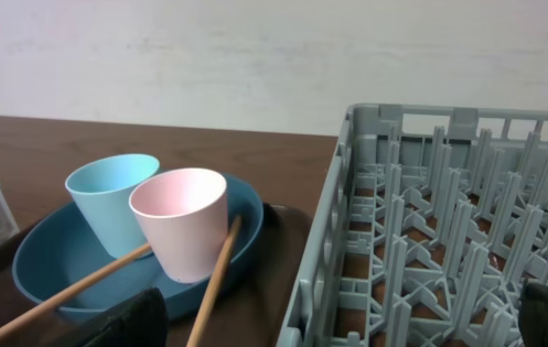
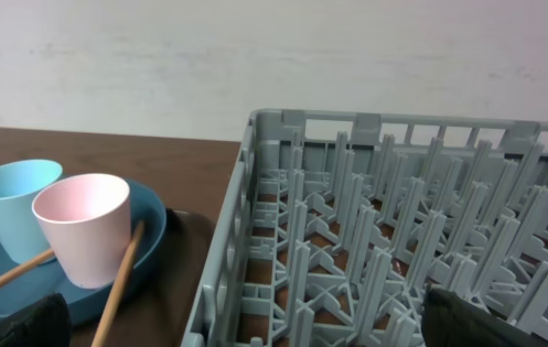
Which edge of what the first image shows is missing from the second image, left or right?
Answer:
Left
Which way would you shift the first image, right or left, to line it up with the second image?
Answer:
Left
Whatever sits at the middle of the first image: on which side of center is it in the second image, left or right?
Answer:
Left
